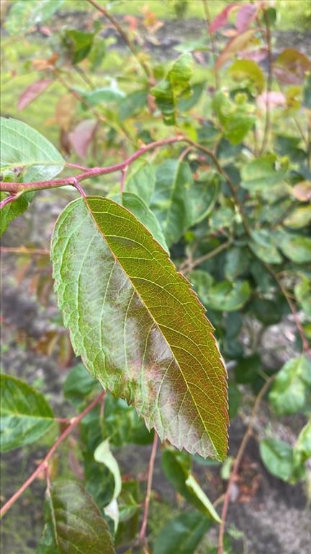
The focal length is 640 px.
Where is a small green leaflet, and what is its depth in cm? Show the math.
Location: (140, 324)
Endpoints: (70, 203), (217, 456)
Size in pixels = √((217 - 70)² + (456 - 203)²) = 293 px
Actual size ≈ 7.0 cm
Distance from the camera = focal length × actual size / size in pixels = 640 × 7.0 / 293 = 15.3 cm
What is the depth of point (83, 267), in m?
0.154
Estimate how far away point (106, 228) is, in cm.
15.4
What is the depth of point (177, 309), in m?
0.151
